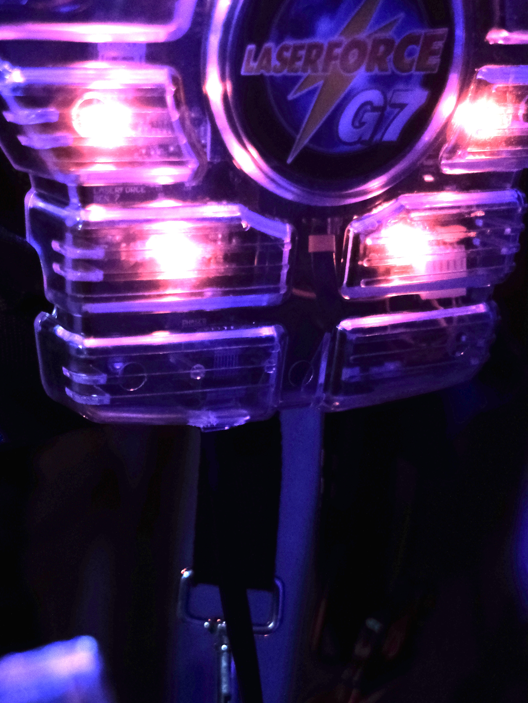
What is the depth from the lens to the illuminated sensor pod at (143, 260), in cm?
35.1
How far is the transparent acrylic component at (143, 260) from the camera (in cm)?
35.1
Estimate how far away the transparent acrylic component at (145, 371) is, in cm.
36.3
